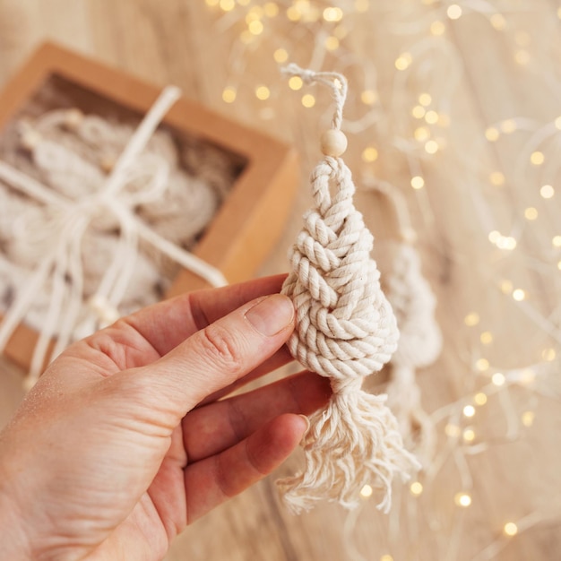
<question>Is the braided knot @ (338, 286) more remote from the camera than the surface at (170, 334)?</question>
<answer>no</answer>
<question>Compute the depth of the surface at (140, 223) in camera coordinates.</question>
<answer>48.7 centimeters</answer>
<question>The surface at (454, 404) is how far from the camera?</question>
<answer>48.9 centimeters</answer>
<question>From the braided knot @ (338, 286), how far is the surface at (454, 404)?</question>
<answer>19.0 centimeters</answer>
